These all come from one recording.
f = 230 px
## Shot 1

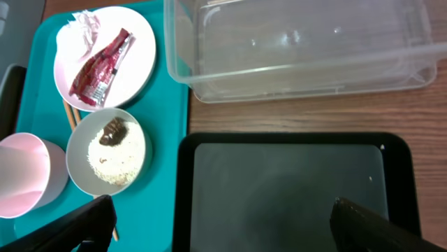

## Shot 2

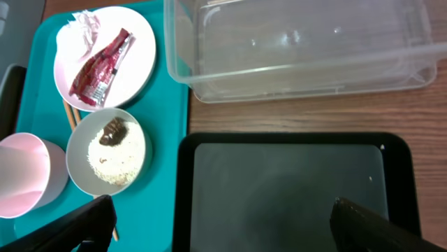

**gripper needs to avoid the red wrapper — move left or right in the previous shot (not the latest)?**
right

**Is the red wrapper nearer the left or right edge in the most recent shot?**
left

